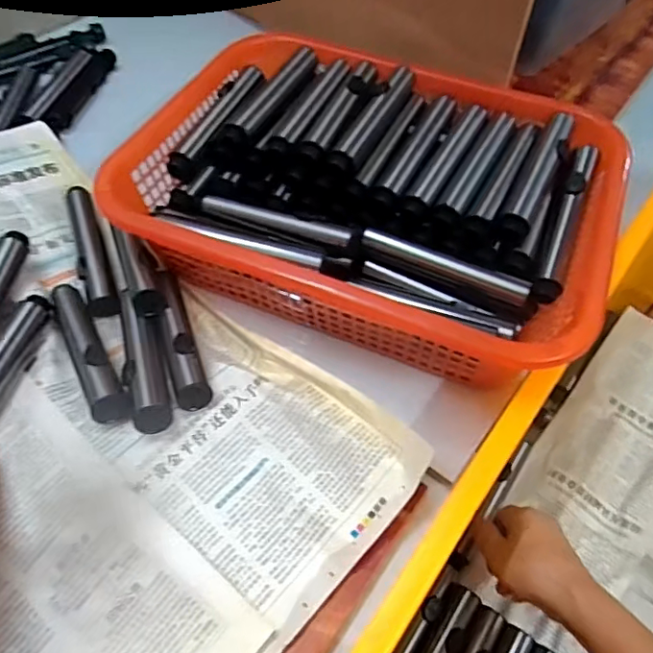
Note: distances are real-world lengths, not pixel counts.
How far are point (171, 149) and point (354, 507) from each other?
345 mm

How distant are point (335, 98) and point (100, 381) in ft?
1.06

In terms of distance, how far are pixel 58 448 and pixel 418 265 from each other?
0.31m

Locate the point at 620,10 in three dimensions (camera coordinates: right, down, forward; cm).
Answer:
(42.2, -45.3, 79.9)

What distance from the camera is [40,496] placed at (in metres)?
0.36

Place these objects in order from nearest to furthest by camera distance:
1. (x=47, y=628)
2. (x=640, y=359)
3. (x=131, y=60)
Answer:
1. (x=47, y=628)
2. (x=640, y=359)
3. (x=131, y=60)

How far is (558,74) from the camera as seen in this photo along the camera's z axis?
69.8 centimetres

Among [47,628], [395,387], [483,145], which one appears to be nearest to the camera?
[47,628]

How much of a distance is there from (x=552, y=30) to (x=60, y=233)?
23.50 inches

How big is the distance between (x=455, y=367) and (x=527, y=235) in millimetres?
125

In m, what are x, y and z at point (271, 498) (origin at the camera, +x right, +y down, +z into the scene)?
(-0.038, 0.119, 0.384)

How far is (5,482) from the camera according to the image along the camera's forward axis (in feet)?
1.22

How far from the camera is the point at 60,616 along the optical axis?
1.117ft

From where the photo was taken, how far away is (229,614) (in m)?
0.34

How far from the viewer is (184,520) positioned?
1.213 ft

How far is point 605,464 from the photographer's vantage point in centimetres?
59.3

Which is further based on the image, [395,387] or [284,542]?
[395,387]

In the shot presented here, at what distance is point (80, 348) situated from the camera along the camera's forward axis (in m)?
0.42

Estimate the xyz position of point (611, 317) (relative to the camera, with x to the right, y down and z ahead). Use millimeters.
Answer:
(358, -11, 701)

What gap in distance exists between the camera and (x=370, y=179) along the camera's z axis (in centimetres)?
47.7

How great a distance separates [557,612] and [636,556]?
0.18 meters

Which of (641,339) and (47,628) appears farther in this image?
(641,339)

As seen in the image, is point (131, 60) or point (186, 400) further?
point (131, 60)
